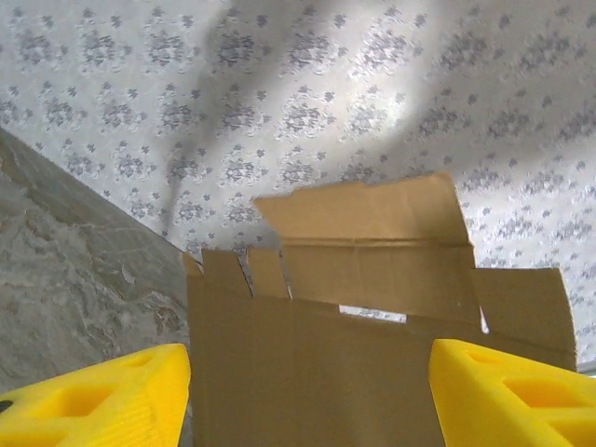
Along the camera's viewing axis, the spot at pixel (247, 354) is 384 mm out.
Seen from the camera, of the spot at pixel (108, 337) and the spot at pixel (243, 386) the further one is the spot at pixel (108, 337).
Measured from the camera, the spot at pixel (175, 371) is 84 mm away.
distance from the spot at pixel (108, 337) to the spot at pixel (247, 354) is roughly 260 mm
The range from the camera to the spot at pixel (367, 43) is 411 mm.
